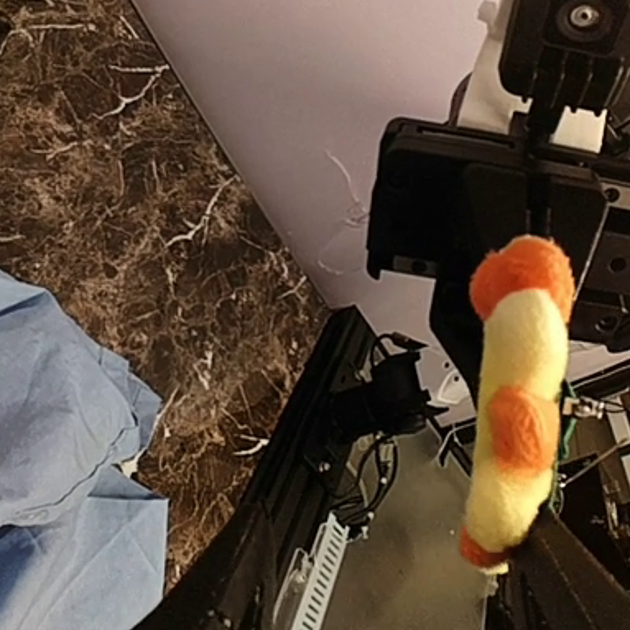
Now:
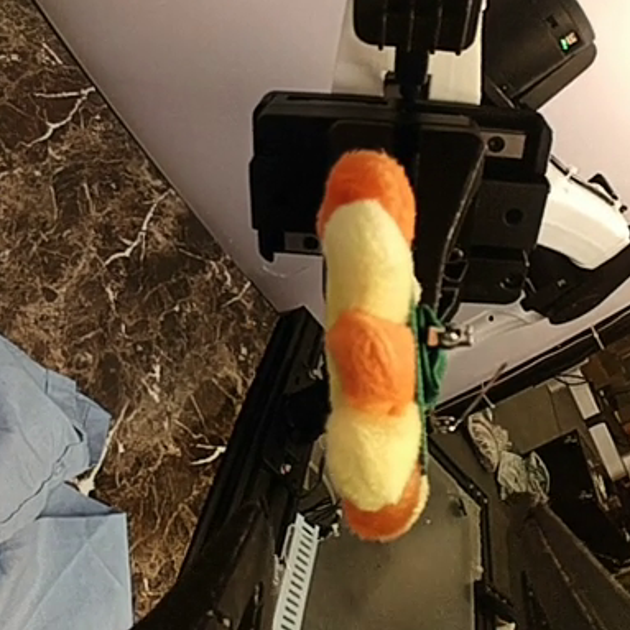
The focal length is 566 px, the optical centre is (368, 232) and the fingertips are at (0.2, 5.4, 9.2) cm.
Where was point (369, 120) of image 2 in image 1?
[503, 167]
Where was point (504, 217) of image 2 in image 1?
[609, 265]
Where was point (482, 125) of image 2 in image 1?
[602, 176]
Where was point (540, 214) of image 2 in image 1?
out of view
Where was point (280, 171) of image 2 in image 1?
[403, 201]
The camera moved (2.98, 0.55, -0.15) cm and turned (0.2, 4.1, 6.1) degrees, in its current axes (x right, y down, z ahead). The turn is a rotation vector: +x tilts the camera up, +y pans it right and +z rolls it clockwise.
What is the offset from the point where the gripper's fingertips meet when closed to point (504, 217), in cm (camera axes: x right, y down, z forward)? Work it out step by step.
Match in image 1: (609, 265)
Lens distortion: too large to triangulate
Estimated depth ≈ 19.6 cm
Right of the camera = (x - centre x) * depth / focal length = (504 - 368) * 19.6 / 566 = 4.7 cm
Down from the camera = (y - centre y) * depth / focal length = (217 - 232) * 19.6 / 566 = -0.5 cm
From the fingertips = (right, down, depth) - fingertips = (4.7, -0.5, 19.6) - (0.2, 5.4, 9.2) = (4.5, -5.9, 10.4) cm
Between the fingers? no
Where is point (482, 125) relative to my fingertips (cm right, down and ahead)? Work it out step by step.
Match in image 1: (602, 176)
Lens distortion: too large to triangulate
Estimated depth ≈ 18.8 cm
Right of the camera = (x - centre x) * depth / focal length = (482 - 368) * 18.8 / 566 = 3.8 cm
Down from the camera = (y - centre y) * depth / focal length = (125 - 232) * 18.8 / 566 = -3.6 cm
From the fingertips = (right, down, depth) - fingertips = (3.8, -3.6, 18.8) - (0.2, 5.4, 9.2) = (3.6, -9.0, 9.6) cm
Between the fingers? no
